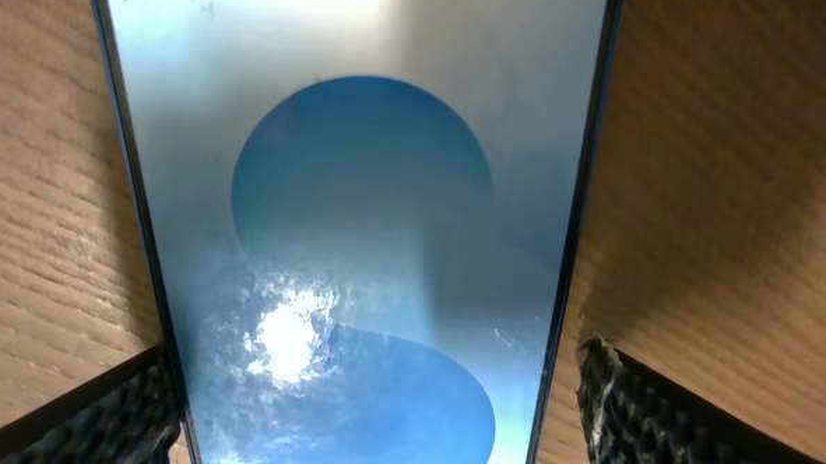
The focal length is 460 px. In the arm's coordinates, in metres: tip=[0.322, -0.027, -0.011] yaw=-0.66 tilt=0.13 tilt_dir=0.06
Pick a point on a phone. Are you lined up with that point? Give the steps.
Phone: pixel (358, 99)
Spot straight below the gripper: (377, 373)
Offset right in the picture ≈ -0.004 m
Offset up in the picture ≈ 0.057 m
Picture right, in the arm's axes = (cos(yaw), sin(yaw)) = (cos(-0.66), sin(-0.66)) = (0.790, -0.613)
Picture up, in the arm's axes = (-sin(yaw), cos(yaw)) = (0.613, 0.790)
Move = offset right * picture right + offset up * picture up = -0.004 * (0.790, -0.613) + 0.057 * (0.613, 0.790) = (0.032, 0.047) m
Goal = tip + move = (0.322, -0.027) + (0.032, 0.047) = (0.354, 0.020) m
Length of the move = sqrt(0.032^2 + 0.047^2) = 0.057 m
Lined up (within 0.02 m)? 0.057 >= 0.02, so no
